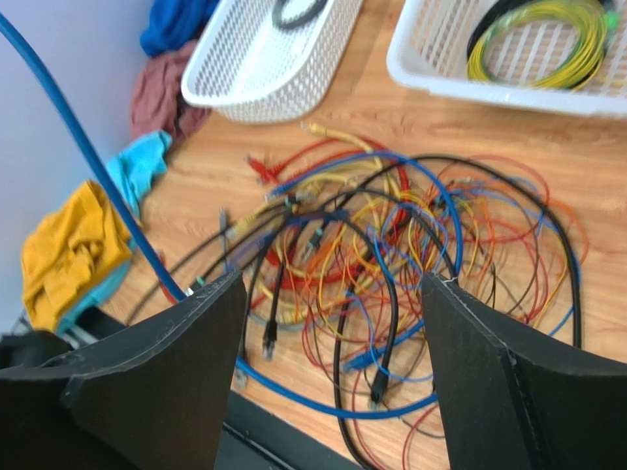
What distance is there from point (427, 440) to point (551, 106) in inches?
11.66

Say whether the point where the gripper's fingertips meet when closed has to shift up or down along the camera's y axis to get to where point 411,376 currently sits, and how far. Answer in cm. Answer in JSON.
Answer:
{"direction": "down", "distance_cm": 11.4}

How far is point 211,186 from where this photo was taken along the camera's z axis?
2.123 ft

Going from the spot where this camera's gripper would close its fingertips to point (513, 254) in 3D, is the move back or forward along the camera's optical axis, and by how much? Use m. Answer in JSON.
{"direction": "forward", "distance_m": 0.234}

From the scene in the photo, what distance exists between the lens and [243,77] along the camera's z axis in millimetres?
715

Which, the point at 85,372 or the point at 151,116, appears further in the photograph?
the point at 151,116

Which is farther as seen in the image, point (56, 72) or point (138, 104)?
point (138, 104)

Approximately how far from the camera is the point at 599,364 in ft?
0.22

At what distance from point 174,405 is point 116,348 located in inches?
0.67

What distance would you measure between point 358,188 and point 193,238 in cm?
27.4

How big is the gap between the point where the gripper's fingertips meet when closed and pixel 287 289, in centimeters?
34.5

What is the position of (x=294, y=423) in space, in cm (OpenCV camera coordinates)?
(-1.9, 19.0, 42.5)

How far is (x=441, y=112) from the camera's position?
489 mm

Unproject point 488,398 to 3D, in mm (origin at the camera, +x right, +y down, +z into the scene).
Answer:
(35, 33, 82)

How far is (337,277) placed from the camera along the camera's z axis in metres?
0.46

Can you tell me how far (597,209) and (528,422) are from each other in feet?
1.23

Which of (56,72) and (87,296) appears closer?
(87,296)

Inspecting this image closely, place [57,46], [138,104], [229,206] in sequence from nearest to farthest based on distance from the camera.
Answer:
[229,206] < [57,46] < [138,104]

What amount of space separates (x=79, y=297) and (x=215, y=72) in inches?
15.97

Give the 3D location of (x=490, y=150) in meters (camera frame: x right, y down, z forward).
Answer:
(0.188, -0.090, 0.438)

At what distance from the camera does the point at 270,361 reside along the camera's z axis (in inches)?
18.43

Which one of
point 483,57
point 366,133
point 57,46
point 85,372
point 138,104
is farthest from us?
point 138,104

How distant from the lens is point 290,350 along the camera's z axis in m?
0.46

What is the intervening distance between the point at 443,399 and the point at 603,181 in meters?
0.35

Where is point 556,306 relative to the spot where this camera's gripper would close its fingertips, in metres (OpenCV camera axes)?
(0.201, 0.044, 0.198)

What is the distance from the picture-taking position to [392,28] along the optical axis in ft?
1.94

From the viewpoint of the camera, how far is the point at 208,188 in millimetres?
649
